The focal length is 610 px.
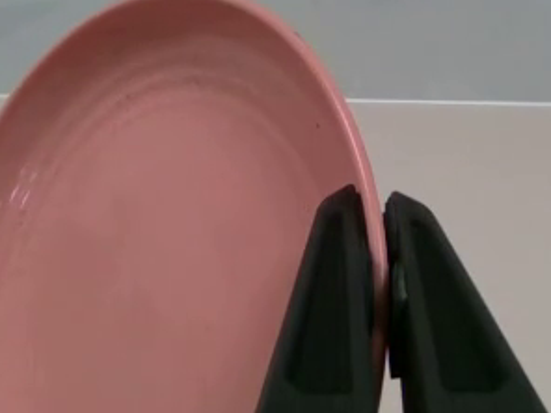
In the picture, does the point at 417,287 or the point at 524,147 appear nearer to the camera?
the point at 417,287

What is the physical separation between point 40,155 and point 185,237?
60 millimetres

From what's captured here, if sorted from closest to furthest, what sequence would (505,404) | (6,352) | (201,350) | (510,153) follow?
(505,404)
(201,350)
(6,352)
(510,153)

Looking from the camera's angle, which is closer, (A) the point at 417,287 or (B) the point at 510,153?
(A) the point at 417,287

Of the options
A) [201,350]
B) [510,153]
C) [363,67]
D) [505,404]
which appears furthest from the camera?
[363,67]

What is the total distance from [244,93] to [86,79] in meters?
0.052

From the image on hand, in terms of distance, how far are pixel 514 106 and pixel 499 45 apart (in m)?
0.076

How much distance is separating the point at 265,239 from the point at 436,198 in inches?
18.96

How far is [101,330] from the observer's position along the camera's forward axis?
17.5 centimetres

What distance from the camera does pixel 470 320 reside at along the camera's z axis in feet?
0.284

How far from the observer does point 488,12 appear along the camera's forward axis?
0.698 metres

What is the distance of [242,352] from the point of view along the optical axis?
0.145 metres

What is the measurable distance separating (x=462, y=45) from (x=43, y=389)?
2.217 feet

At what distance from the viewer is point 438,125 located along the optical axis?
715mm

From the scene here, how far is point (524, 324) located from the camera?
448mm

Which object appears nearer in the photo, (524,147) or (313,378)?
(313,378)

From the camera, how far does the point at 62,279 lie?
18.6 centimetres

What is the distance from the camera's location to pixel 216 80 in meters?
0.157

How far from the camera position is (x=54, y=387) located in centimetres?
18.1

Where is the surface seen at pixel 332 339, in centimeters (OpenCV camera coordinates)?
(0.8, 1.9, 8.5)

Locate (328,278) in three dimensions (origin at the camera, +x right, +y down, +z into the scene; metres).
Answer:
(0.008, 0.011, 0.096)

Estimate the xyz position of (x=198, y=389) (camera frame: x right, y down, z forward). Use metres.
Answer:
(-0.019, 0.046, 0.152)

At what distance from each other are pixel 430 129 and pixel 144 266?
0.596 meters
